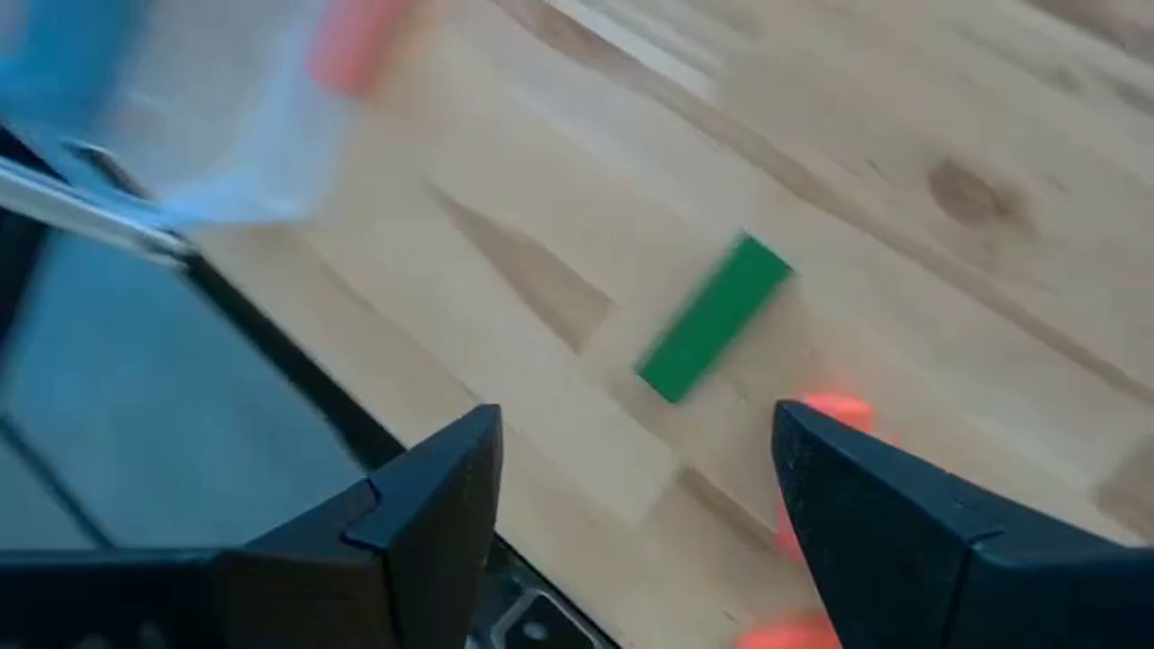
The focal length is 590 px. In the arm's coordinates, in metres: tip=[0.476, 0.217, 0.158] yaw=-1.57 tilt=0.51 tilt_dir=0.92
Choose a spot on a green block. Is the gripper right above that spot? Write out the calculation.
Green block: at (743, 282)
Where the gripper would land: (761, 348)
Offset right in the image ≈ -0.006 m
Offset up in the image ≈ 0.028 m
Image right, in the arm's axes = (cos(yaw), sin(yaw)) = (cos(-1.57), sin(-1.57)) = (0.001, -1.000)
Image up, in the arm's axes = (-sin(yaw), cos(yaw)) = (1.000, 0.001)
Move = offset right * image right + offset up * image up = -0.006 * (0.001, -1.000) + 0.028 * (1.000, 0.001) = (0.028, 0.006) m
Goal = tip + move = (0.476, 0.217) + (0.028, 0.006) = (0.504, 0.223) m
Length of the move = sqrt(0.028^2 + 0.006^2) = 0.029 m
Lined up (within 0.02 m)? 0.029 >= 0.02, so no
